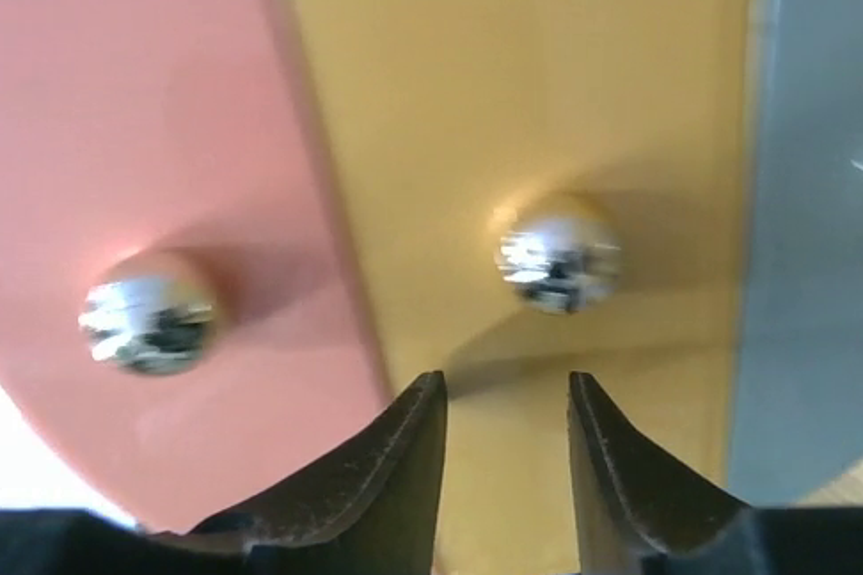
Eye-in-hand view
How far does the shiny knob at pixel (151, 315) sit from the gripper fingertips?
roughly 6.9cm
